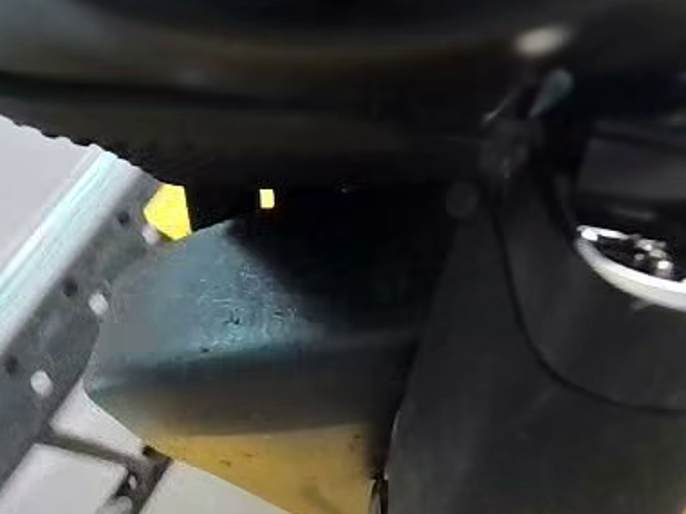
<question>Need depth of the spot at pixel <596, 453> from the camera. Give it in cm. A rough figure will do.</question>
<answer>around 7 cm</answer>
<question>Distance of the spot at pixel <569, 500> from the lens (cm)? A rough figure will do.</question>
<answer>around 7 cm</answer>
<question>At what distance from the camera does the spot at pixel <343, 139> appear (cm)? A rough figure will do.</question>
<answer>around 6 cm</answer>
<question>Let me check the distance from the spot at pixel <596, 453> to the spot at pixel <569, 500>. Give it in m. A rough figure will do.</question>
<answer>around 0.01 m</answer>
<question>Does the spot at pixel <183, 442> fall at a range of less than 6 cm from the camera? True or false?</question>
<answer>false</answer>
